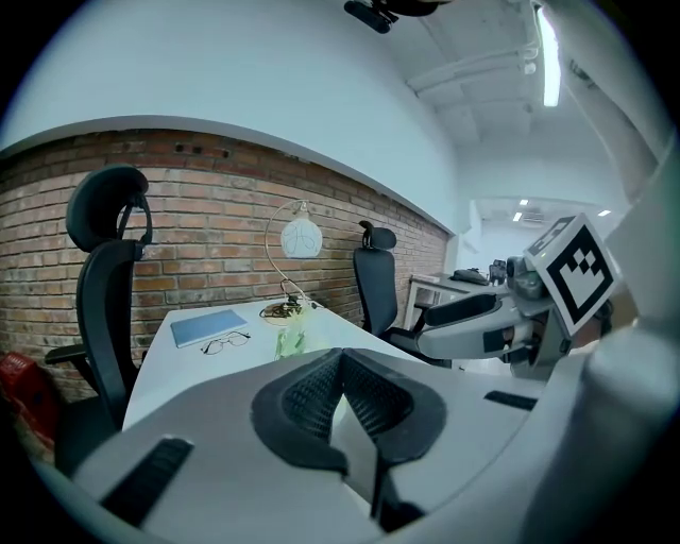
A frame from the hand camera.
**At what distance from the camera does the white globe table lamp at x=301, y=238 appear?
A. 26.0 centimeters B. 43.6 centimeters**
B.

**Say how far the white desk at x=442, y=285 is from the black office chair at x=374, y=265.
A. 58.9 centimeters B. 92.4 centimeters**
B.

